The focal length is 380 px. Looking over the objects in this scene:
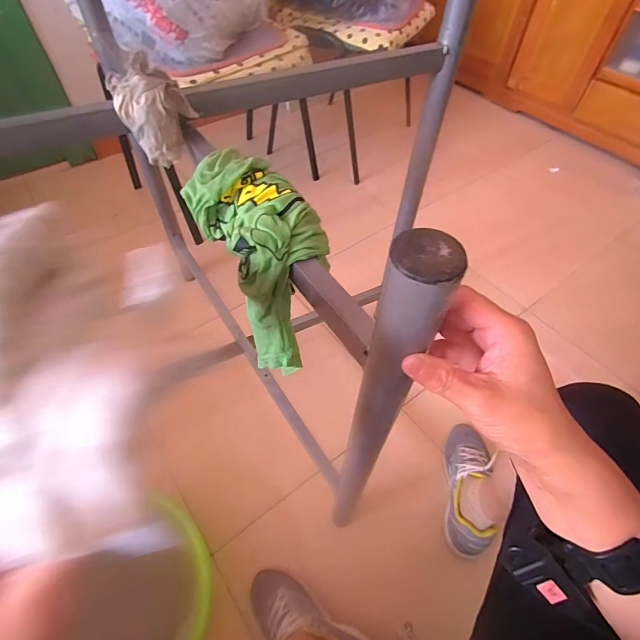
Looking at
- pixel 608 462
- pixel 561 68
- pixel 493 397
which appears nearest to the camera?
pixel 493 397

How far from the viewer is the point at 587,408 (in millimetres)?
442

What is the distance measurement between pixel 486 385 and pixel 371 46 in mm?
1247

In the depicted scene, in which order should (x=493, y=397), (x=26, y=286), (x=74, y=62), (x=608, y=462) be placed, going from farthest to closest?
(x=74, y=62), (x=608, y=462), (x=493, y=397), (x=26, y=286)

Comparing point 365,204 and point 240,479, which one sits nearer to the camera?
point 240,479

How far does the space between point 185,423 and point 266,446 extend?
0.185 metres

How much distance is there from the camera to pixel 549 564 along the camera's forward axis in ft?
0.862

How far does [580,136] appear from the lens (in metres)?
1.648

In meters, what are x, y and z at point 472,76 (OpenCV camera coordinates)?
(0.764, -1.215, 1.900)

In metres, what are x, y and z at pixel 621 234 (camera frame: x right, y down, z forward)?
(1.039, -0.294, 1.312)

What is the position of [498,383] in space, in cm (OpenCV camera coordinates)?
(10.9, 3.9, 23.2)

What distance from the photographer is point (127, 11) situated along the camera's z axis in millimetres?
861

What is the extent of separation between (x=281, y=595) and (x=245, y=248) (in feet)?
2.007

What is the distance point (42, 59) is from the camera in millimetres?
1252

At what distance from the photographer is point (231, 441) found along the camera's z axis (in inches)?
30.90

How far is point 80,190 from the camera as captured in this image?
162.9 centimetres

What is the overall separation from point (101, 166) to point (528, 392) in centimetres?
193.0

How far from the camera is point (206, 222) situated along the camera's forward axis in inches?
14.00

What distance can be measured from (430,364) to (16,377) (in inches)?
7.80

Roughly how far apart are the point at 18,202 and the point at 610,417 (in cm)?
180.7

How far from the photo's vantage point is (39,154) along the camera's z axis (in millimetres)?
1430

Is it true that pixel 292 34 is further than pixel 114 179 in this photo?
No

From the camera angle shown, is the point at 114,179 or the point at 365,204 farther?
the point at 114,179
